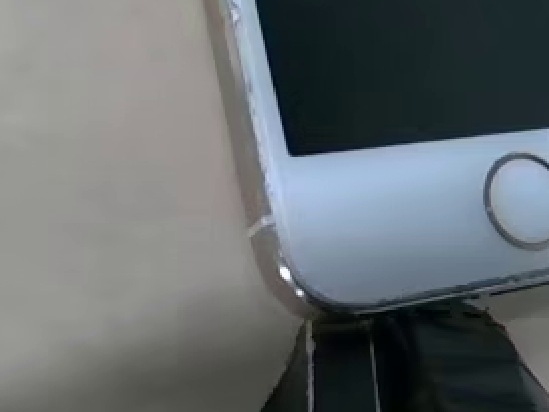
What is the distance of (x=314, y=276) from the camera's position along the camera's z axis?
8.3 cm

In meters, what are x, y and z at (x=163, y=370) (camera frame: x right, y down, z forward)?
(-0.013, 0.019, 0.092)

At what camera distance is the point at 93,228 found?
91mm

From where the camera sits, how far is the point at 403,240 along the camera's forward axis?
85 mm

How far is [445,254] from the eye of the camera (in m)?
0.09

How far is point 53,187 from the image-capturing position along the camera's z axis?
9.0cm

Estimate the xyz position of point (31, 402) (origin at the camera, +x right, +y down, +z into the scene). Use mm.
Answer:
(-27, 22, 87)

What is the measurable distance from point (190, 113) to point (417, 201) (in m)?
0.03

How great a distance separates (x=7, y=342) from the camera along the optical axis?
0.09m

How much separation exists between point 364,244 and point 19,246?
38mm

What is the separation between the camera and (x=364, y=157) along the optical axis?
8.6cm

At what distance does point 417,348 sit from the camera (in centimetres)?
7.4

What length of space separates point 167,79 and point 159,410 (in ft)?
0.13

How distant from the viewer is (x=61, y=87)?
9.2 centimetres

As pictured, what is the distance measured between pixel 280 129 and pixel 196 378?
1.22 inches

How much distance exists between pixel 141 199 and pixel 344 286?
26 millimetres

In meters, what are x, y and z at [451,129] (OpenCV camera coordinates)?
(0.020, -0.008, 0.089)
